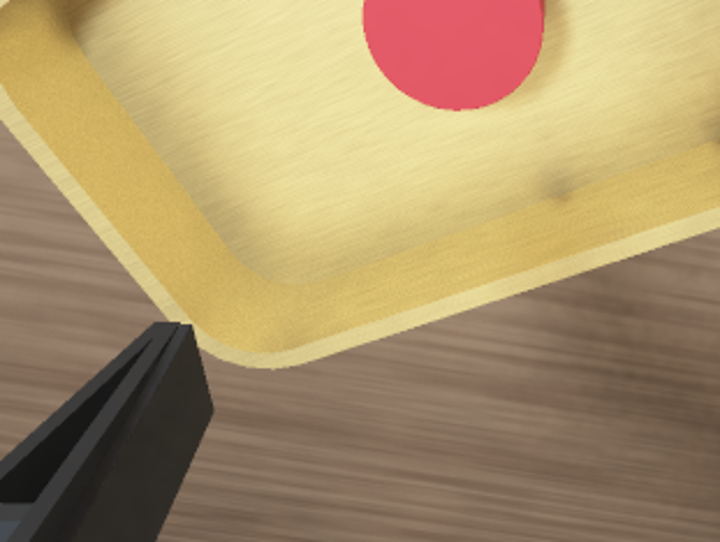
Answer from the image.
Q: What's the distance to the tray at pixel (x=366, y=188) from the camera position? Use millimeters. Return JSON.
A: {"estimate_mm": 300}
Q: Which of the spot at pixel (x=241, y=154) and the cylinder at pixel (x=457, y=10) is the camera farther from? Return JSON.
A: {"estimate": "spot at pixel (x=241, y=154)"}
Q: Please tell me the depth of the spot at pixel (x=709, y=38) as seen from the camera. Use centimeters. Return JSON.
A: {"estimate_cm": 24}
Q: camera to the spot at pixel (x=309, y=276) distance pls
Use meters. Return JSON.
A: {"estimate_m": 0.33}
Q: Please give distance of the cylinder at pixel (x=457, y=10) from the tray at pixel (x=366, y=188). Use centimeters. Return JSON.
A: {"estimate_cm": 9}
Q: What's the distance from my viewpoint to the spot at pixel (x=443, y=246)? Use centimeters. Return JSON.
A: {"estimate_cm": 30}
